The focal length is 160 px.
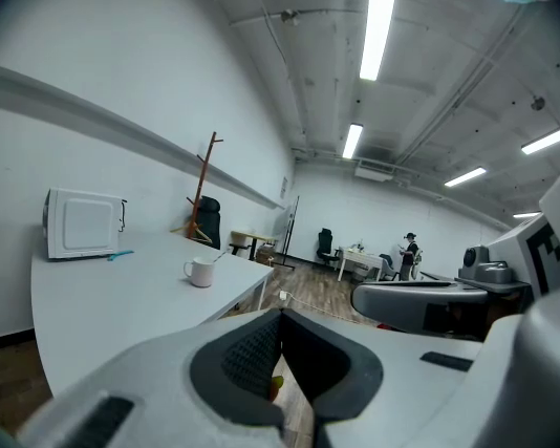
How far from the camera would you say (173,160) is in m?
1.26

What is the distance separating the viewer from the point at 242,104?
176.9 centimetres

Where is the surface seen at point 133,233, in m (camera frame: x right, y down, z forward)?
(-1.044, 0.055, 0.893)

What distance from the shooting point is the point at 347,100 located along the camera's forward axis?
2.32m

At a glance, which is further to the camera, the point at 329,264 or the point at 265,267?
the point at 329,264

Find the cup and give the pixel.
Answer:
(199, 271)

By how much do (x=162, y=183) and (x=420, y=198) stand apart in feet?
19.96

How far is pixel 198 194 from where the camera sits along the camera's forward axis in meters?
1.33

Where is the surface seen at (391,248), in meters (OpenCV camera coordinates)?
(3.348, 0.695, 4.136)

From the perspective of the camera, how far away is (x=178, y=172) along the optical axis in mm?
1359

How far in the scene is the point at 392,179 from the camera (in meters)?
4.23

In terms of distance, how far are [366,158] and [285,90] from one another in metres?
2.57

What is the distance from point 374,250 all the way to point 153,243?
16.517 ft

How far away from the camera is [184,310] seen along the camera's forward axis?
1.199 ft

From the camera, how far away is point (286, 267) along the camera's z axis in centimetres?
376.8

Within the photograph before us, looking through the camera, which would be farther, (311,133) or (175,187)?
(311,133)

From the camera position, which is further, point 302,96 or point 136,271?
point 302,96

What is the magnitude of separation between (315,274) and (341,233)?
164.9 centimetres
